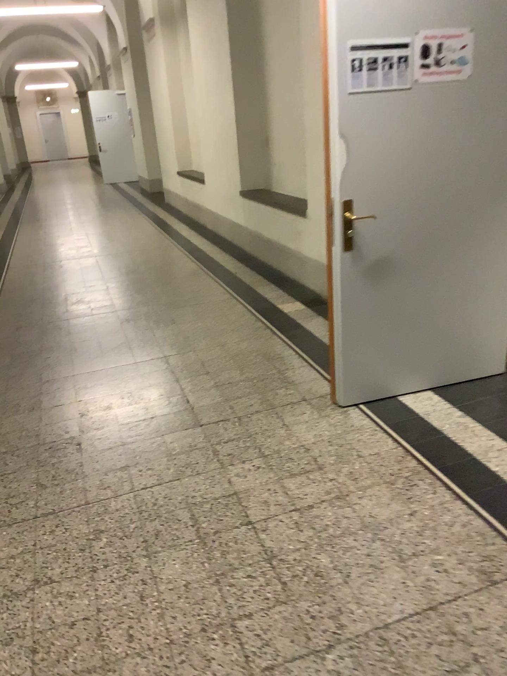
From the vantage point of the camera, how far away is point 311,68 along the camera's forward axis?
4199 millimetres

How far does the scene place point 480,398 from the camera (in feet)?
9.48

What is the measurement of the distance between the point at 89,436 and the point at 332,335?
1.33 metres

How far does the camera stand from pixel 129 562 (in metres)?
2.01

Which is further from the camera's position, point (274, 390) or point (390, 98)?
point (274, 390)

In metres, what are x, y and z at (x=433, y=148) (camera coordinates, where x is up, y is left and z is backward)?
(0.84, -0.83, -2.58)

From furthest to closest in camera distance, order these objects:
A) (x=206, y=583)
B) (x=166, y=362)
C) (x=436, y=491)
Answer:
1. (x=166, y=362)
2. (x=436, y=491)
3. (x=206, y=583)

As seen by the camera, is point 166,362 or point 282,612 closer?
point 282,612

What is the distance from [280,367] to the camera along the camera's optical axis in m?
3.43

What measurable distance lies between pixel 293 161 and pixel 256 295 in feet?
4.00

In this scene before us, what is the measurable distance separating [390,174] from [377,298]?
593mm

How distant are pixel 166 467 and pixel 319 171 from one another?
283cm

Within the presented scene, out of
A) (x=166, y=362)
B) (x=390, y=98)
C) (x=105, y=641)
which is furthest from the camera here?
(x=166, y=362)

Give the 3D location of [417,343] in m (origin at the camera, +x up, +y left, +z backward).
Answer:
(-0.07, -0.86, -2.92)

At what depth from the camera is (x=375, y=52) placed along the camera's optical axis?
2350 millimetres

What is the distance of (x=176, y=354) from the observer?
3.75m

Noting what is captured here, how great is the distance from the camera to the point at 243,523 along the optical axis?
2166mm

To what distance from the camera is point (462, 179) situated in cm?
268

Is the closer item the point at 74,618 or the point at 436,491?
the point at 74,618

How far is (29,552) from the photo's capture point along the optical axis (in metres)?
2.10

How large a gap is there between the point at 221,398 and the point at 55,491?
1.01 meters

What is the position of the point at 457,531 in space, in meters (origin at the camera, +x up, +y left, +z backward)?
(-0.72, -0.74, -2.03)

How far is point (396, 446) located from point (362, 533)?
1.96ft
